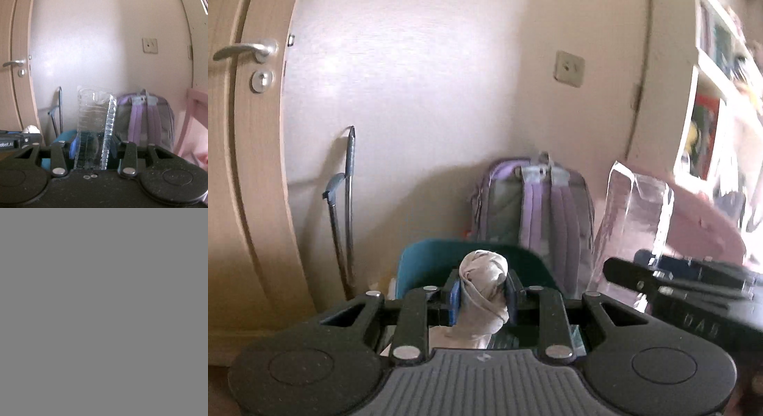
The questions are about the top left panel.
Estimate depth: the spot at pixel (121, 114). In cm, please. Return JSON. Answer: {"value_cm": 58.0}
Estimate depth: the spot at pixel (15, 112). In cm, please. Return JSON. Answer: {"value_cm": 61.7}
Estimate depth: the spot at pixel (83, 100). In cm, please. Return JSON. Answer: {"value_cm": 13.4}
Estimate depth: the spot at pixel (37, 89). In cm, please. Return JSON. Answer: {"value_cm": 70.3}
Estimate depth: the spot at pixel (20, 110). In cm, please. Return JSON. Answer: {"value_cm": 61.6}
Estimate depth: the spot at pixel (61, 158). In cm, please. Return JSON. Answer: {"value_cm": 6.7}
